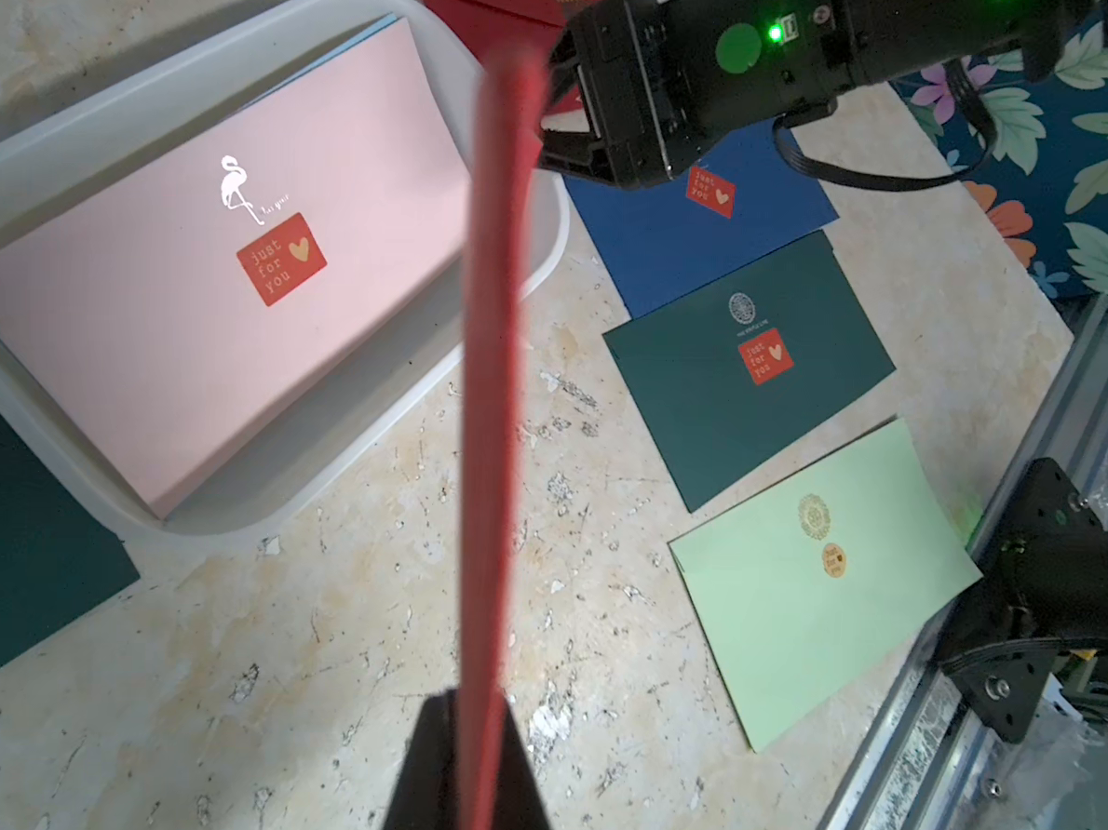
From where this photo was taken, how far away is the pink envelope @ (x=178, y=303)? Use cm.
26.2 centimetres

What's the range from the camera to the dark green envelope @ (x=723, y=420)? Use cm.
39.0 centimetres

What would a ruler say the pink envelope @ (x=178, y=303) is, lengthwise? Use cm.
21.7 centimetres

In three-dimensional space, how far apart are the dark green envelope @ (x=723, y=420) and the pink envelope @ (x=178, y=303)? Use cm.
31.2 centimetres

